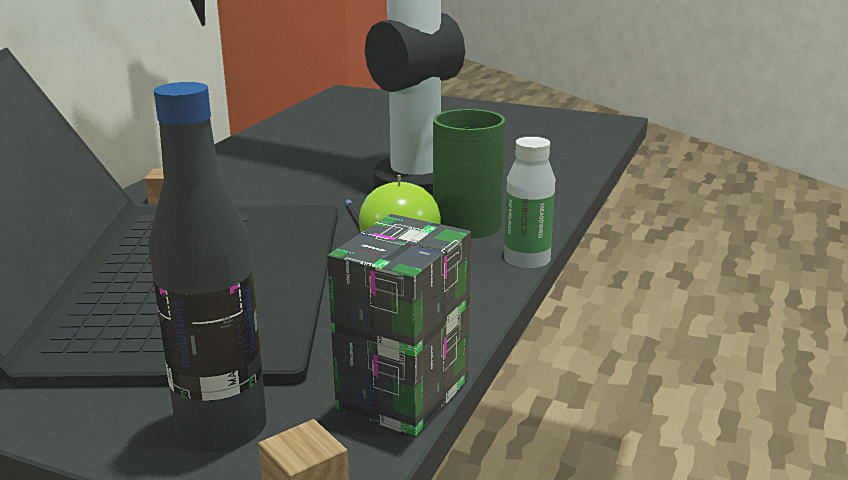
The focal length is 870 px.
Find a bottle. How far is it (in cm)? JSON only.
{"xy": [203, 283], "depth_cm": 51.2}
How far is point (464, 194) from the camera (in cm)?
84.4
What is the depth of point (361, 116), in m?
1.25
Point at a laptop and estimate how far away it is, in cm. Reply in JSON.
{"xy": [103, 262], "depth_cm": 79.0}
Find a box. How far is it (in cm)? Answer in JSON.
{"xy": [400, 321], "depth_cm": 54.3}
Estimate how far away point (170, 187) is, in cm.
50.3
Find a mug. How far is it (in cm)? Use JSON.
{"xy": [469, 169], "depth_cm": 83.3}
